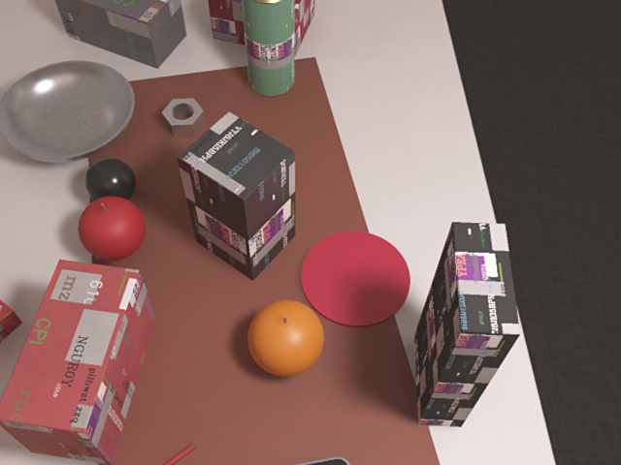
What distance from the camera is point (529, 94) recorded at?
1938mm

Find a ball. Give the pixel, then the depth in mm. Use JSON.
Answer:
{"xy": [110, 179], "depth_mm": 642}

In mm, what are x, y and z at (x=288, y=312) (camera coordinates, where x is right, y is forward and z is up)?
(-18, 552, -65)

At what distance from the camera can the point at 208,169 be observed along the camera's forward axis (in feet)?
1.78

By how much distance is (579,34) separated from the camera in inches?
82.14

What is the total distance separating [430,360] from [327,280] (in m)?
0.15

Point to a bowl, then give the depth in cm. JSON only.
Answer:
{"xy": [66, 110], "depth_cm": 74.5}

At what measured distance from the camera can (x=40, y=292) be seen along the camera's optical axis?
2.057 feet

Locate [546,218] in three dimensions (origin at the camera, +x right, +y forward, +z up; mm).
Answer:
(593, 1696, 35)

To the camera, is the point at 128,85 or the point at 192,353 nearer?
the point at 192,353

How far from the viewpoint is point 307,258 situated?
2.113 feet

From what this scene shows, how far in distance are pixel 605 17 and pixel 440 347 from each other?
2003 millimetres

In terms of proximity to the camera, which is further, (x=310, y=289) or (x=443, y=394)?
(x=310, y=289)

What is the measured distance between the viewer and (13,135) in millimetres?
704

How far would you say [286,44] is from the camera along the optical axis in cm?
70.9

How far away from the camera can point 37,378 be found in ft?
1.61

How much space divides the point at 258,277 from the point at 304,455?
0.561 feet

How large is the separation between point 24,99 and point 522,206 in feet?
4.26

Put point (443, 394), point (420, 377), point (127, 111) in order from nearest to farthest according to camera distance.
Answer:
point (443, 394), point (420, 377), point (127, 111)
